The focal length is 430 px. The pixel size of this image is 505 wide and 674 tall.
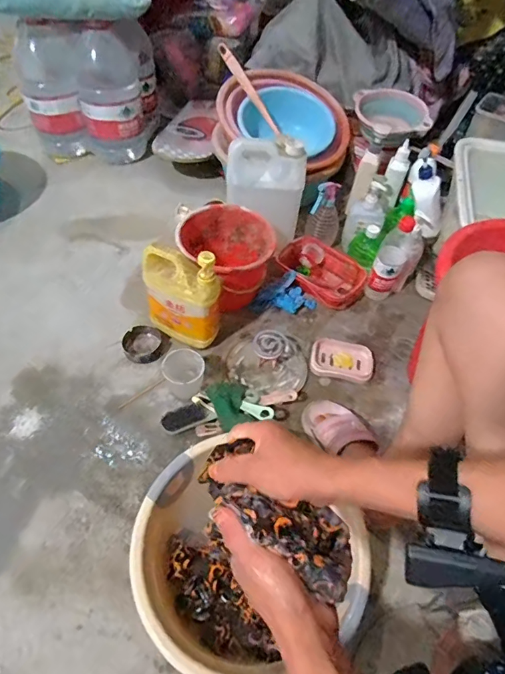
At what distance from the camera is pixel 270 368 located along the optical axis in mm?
896

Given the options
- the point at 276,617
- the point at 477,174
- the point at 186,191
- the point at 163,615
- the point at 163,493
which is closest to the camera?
the point at 276,617

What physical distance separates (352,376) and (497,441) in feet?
1.500

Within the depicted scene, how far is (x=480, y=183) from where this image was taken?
1.133 metres

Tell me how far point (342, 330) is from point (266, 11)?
1.346 m

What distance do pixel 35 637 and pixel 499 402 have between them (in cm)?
68.3

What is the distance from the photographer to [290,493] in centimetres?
36.6

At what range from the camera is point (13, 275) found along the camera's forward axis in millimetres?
1025

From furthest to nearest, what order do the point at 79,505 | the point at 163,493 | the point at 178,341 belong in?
1. the point at 178,341
2. the point at 79,505
3. the point at 163,493

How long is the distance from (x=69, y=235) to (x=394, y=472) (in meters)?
1.028

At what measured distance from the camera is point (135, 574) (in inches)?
21.70

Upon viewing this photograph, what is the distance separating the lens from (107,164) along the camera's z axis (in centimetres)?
130.2

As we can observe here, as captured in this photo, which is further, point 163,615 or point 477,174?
point 477,174

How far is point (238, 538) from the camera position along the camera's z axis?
34.7 cm

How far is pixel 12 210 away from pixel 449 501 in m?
1.343

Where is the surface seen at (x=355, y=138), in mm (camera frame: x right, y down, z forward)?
(293, -568, 1225)

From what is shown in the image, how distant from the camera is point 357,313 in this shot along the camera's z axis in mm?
1015

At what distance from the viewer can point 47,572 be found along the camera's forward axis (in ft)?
2.151

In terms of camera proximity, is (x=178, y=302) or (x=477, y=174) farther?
(x=477, y=174)

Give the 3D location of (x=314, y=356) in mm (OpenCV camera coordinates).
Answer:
(131, 40, 911)

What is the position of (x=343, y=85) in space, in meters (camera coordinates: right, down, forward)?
(0.258, -0.714, 1.221)

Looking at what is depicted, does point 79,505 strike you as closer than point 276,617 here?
No
